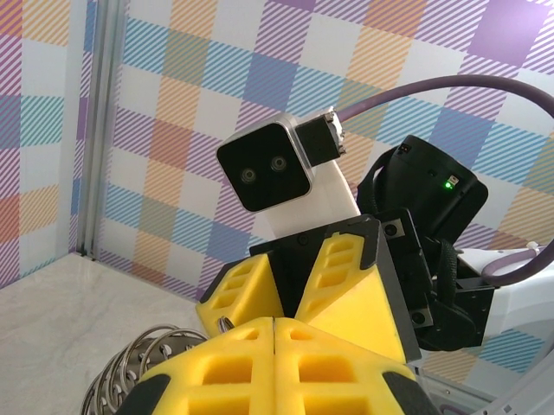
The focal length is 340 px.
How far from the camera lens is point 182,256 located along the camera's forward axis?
2.596ft

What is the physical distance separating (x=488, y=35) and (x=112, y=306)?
81.2 cm

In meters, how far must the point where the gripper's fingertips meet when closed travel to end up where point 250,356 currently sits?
0.023

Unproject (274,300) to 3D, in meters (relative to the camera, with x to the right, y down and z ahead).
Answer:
(0.001, 0.043, 0.160)

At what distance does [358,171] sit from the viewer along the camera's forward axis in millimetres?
647

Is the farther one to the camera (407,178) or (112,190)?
(112,190)

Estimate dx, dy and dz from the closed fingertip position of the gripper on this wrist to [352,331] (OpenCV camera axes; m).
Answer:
(0.024, 0.003, 0.013)

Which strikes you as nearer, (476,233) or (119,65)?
(476,233)

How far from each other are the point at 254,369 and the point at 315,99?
0.613 metres

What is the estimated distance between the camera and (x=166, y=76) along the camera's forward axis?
0.679m

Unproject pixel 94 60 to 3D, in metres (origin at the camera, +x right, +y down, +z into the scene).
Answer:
(-0.351, -0.294, 0.666)

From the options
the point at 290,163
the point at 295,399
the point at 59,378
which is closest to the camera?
the point at 295,399

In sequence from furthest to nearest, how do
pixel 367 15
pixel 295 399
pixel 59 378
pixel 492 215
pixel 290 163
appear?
pixel 492 215 → pixel 367 15 → pixel 59 378 → pixel 290 163 → pixel 295 399

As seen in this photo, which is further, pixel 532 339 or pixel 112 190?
pixel 112 190

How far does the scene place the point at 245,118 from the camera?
0.667 m

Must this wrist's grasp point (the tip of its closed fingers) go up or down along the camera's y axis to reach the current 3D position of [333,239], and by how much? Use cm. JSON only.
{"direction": "up", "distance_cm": 2.1}

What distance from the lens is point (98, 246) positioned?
0.833m

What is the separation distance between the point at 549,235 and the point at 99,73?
2.969ft

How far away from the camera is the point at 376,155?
631 millimetres

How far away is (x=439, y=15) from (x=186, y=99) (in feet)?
1.555

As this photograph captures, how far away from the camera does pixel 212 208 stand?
739 millimetres

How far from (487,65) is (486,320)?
0.474 metres

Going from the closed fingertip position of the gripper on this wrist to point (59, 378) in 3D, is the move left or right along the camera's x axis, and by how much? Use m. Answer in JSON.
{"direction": "left", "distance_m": 0.311}

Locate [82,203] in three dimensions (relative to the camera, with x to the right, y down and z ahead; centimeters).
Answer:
(-43.5, -1.2, 77.5)

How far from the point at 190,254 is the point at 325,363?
745 millimetres

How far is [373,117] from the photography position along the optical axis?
2.014 ft

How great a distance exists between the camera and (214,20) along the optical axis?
62.7 centimetres
